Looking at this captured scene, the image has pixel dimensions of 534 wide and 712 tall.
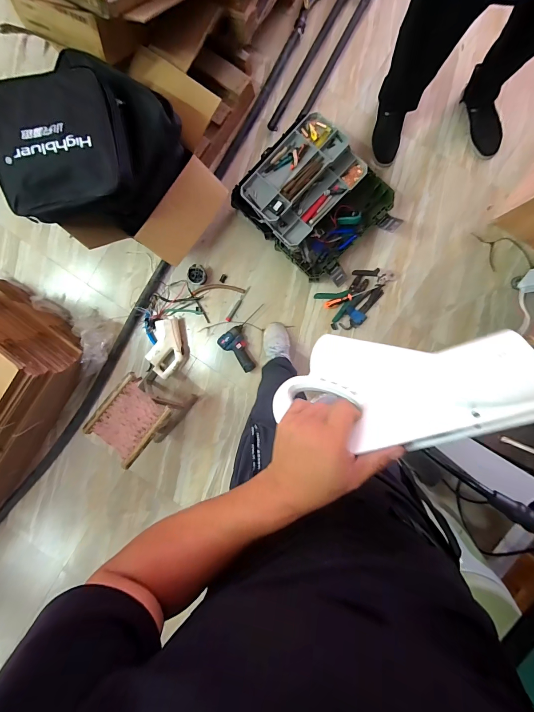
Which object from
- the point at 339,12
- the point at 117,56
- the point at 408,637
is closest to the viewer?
the point at 408,637

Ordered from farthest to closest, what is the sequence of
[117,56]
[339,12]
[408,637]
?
[339,12] > [117,56] > [408,637]

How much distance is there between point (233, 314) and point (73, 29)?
1.07 meters

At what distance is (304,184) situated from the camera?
43.23 inches

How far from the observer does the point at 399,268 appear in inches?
49.88

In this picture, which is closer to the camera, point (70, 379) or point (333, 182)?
point (333, 182)

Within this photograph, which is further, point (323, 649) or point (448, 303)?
point (448, 303)

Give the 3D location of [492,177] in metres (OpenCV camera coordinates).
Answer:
(0.897, -0.714, 1.236)

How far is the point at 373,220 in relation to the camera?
1183 millimetres

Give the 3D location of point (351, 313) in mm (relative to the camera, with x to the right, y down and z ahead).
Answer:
(348, -181, 1288)

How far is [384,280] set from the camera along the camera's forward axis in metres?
1.27

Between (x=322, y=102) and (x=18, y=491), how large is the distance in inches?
92.41

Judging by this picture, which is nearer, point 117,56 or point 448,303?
point 117,56

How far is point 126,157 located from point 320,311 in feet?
2.83

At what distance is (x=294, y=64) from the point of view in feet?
4.07

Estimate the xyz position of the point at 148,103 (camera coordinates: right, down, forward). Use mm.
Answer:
(-341, -723, 834)

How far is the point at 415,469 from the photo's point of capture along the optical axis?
129.9 centimetres

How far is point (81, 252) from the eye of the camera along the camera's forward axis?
135.8 cm

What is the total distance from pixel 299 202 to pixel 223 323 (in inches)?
22.49

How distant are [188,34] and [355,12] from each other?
687mm

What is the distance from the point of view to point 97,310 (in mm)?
1405

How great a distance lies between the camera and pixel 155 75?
102.6cm

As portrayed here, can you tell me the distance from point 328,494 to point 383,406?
103mm
